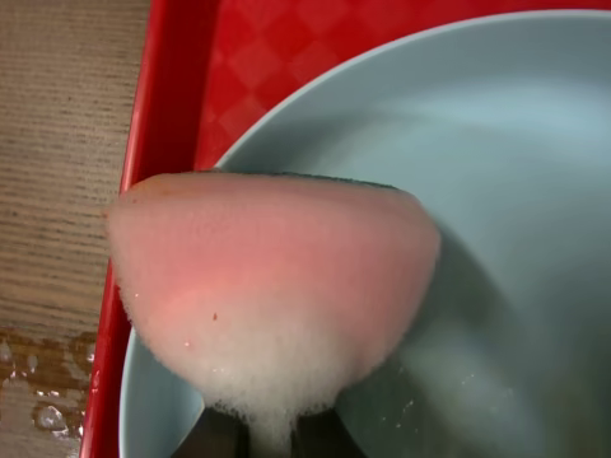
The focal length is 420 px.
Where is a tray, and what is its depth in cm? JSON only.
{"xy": [237, 51], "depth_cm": 12.3}
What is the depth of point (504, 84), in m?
0.100
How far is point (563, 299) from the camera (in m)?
0.105
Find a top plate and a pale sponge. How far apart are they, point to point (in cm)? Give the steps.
Top plate: pixel (505, 113), depth ≈ 10.4 cm
Pale sponge: pixel (274, 266), depth ≈ 7.8 cm
Offset in the image plane ≈ 6.9 cm
Depth offset = 10.4 − 7.8 = 2.6 cm
Total distance = √(offset in the image plane² + depth offset²) = √(6.9² + 2.6²) = 7.4 cm
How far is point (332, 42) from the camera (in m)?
0.120
